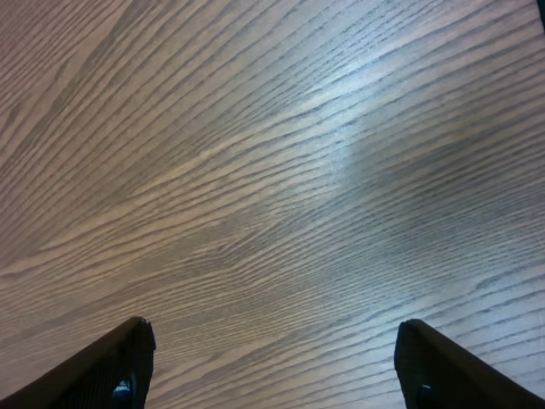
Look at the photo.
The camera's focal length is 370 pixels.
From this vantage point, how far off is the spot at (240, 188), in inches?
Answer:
It's 11.1 in away.
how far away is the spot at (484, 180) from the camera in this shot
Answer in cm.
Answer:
I'd say 22.8 cm.
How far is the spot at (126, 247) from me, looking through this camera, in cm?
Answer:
I'd say 33.7 cm.
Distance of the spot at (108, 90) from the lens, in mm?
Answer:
Roughly 295 mm.
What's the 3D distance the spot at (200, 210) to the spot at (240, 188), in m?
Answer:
It's about 0.042 m.
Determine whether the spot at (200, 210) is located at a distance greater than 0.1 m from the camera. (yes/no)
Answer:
Yes.
